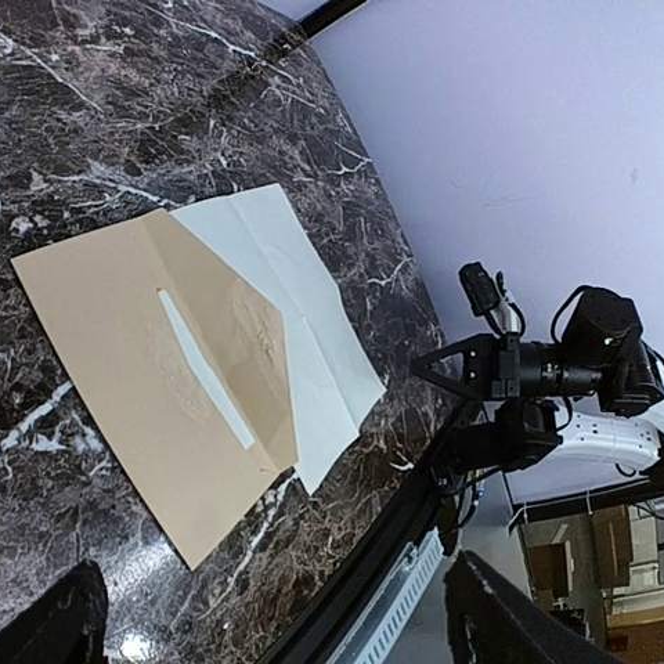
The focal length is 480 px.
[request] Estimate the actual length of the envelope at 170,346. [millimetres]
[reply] 216
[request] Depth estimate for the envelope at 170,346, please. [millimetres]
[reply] 312
